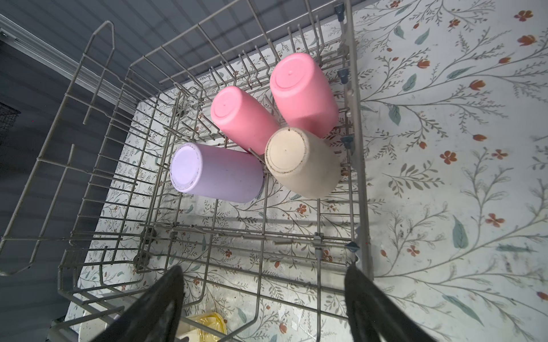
From the camera's view, which of the two is not the leftmost: the beige cup at (299, 162) or the lilac cup at (213, 171)? Answer in JSON.
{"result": "the beige cup"}
Of the beige cup at (299, 162) or the lilac cup at (213, 171), which would a right-moving sweep hit last? Answer in JSON.
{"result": "the beige cup"}
